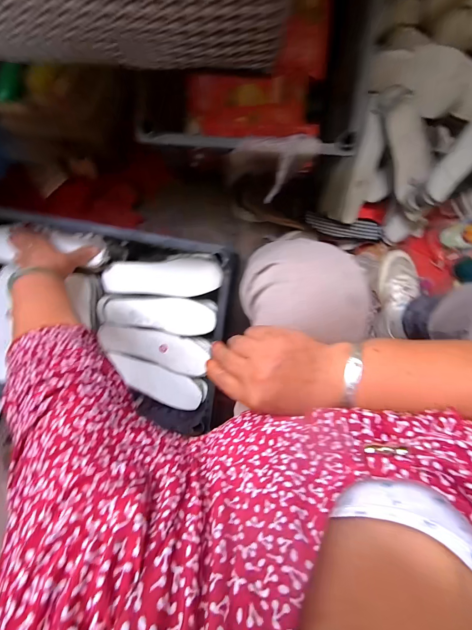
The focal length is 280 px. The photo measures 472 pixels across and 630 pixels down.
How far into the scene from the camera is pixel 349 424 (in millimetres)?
223

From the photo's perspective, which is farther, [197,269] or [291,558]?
[197,269]

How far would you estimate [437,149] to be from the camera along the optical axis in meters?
0.575

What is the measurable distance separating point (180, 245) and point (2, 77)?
414 mm

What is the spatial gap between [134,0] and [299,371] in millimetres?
404

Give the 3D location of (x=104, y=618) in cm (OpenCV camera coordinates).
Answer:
(-6.4, 14.7, 13.4)

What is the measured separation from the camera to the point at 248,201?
65.3 centimetres

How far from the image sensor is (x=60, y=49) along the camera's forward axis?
0.352 m

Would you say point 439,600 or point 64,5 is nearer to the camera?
point 439,600

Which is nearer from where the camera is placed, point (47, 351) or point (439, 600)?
point (439, 600)

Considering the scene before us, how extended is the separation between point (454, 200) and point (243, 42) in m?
0.618

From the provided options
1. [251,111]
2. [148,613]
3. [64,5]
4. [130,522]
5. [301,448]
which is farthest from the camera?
[251,111]

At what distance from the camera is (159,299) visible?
0.543m

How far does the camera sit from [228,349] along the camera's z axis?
276 millimetres

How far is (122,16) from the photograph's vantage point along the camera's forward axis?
0.303m

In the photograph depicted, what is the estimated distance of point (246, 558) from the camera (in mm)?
162

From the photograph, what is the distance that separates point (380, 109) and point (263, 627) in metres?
0.726

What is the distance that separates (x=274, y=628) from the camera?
132mm

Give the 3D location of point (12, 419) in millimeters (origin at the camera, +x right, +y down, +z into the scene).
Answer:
(-207, 97, 257)

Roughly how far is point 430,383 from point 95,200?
0.745 meters

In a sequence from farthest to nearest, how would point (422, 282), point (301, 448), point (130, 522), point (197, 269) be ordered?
point (422, 282) > point (197, 269) > point (301, 448) > point (130, 522)

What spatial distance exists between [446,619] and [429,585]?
1.4cm

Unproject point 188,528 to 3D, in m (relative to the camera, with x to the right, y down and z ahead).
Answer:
(-0.031, 0.140, 0.182)
